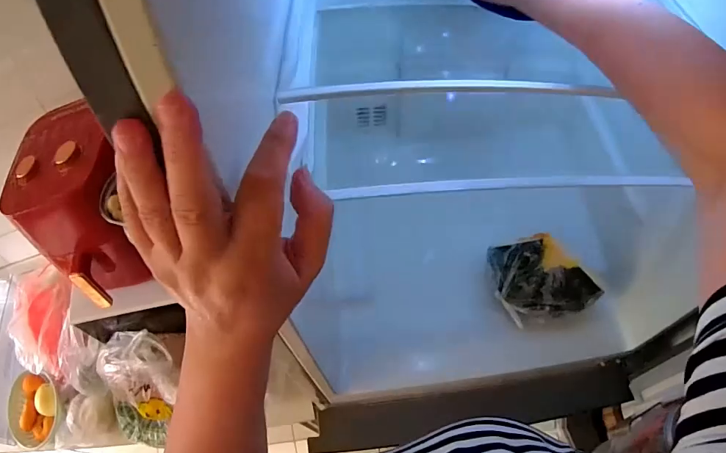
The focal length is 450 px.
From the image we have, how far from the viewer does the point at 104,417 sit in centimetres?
88.2

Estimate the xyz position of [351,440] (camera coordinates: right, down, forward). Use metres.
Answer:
(-0.023, 0.290, 0.571)

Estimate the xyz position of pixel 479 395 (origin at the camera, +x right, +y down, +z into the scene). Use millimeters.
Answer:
(160, 235, 584)

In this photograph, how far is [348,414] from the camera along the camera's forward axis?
605mm

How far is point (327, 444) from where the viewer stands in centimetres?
58.8

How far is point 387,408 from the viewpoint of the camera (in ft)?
1.961

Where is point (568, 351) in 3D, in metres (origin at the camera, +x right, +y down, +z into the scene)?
(0.362, 0.218, 0.719)

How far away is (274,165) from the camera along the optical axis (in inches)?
8.32

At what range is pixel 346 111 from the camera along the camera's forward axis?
0.786 meters

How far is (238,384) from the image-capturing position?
0.847 feet

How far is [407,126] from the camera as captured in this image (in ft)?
2.651

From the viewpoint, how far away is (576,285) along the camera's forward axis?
22.50 inches
